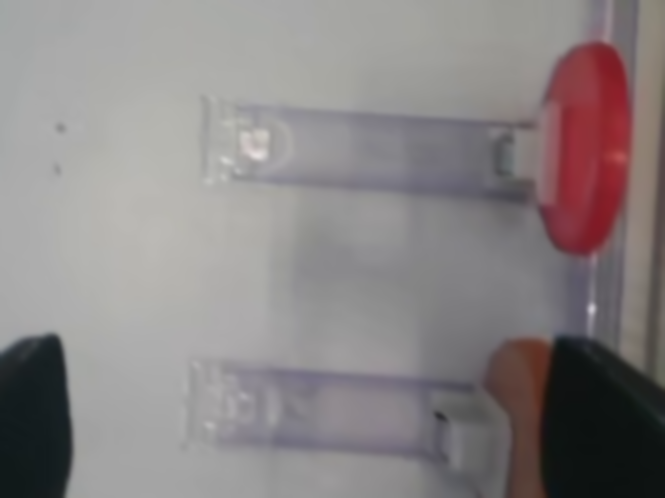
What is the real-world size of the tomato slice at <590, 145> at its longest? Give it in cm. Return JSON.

{"value_cm": 8.0}

